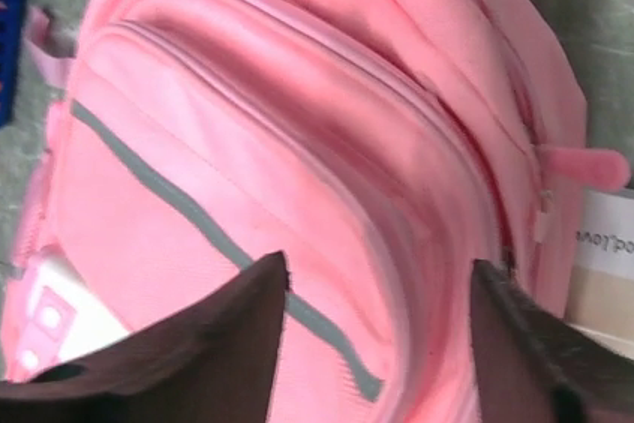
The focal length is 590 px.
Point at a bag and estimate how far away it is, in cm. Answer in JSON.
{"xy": [328, 81], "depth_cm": 21.2}
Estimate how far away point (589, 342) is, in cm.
9.3
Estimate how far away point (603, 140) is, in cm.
28.4
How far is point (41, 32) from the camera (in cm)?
43.2
